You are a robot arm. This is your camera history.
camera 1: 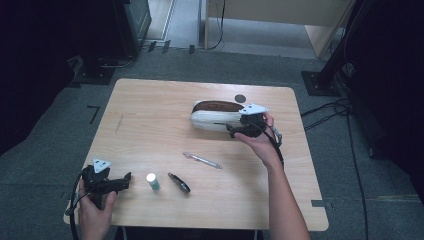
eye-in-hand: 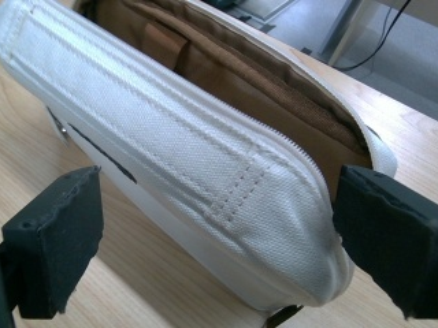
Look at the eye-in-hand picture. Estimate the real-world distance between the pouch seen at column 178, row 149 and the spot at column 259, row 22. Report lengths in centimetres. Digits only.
171.5
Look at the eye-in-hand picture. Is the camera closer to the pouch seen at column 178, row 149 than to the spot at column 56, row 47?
yes
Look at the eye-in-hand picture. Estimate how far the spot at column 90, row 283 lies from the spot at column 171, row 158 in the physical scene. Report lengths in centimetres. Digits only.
11.2
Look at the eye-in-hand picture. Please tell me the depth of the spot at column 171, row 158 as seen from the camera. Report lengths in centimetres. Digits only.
9.8
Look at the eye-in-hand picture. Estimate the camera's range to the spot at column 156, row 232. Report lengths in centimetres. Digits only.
18.8
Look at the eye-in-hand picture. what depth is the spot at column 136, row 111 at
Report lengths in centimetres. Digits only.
10.7
